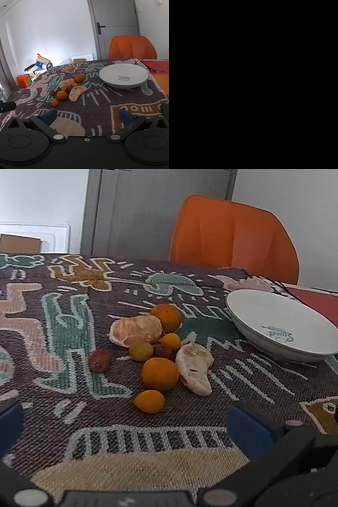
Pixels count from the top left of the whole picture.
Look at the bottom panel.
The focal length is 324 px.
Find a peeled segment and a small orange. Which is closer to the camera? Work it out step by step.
Peeled segment: pixel (195, 369), depth ≈ 34.8 cm
Small orange: pixel (149, 400), depth ≈ 29.5 cm
Depths: 29.5 < 34.8
Answer: small orange
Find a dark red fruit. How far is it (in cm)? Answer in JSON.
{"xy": [100, 360], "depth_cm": 33.6}
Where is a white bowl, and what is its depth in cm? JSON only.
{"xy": [282, 328], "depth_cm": 49.9}
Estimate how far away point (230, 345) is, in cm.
42.9
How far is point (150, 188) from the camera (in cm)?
175.4
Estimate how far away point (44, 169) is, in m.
1.605
